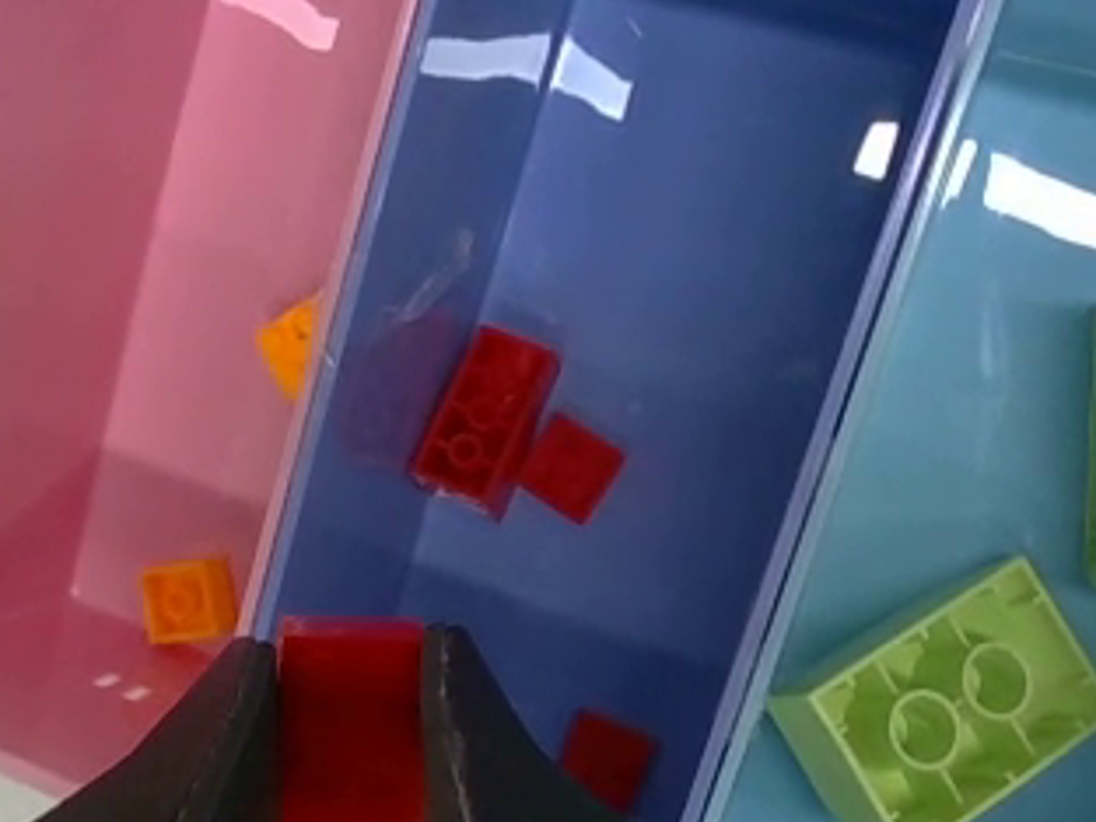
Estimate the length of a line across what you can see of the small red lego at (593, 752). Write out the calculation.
Physical span ≈ 1.7 cm
Opposite edges: (564, 738), (645, 779)
Span in pixels = √((645 − 564)² + (779 − 738)²) = 91 px
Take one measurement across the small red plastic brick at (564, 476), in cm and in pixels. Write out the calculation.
Physical span ≈ 1.7 cm
Opposite edges: (547, 506), (592, 431)
Span in pixels = √((592 − 547)² + (506 − 431)²) = 87 px
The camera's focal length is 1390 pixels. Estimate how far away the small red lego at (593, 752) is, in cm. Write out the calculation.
Distance from the camera = focal length × physical span / span in pixels = 1390 × 1.7 / 91 = 26.0 cm
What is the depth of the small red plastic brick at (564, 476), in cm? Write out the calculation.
Distance from the camera = focal length × physical span / span in pixels = 1390 × 1.7 / 87 = 27.2 cm
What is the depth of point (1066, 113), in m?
0.23
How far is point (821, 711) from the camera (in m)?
0.22
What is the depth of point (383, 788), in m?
0.15
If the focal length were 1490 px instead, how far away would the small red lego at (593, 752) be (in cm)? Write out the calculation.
Distance from the camera = focal length × physical span / span in pixels = 1490 × 1.7 / 91 = 27.8 cm
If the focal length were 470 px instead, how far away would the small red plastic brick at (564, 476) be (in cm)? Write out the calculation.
Distance from the camera = focal length × physical span / span in pixels = 470 × 1.7 / 87 = 9.2 cm
